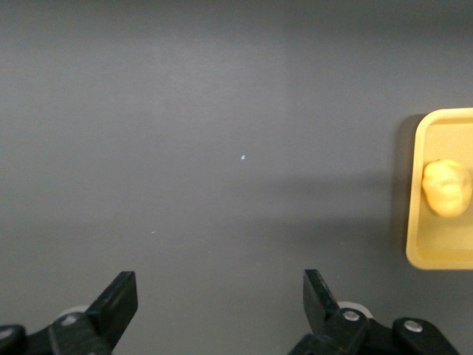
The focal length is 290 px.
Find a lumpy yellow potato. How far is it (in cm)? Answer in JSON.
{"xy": [447, 188], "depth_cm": 42.3}
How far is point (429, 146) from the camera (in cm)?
46.2
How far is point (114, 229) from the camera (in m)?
0.537
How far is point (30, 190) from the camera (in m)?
0.533
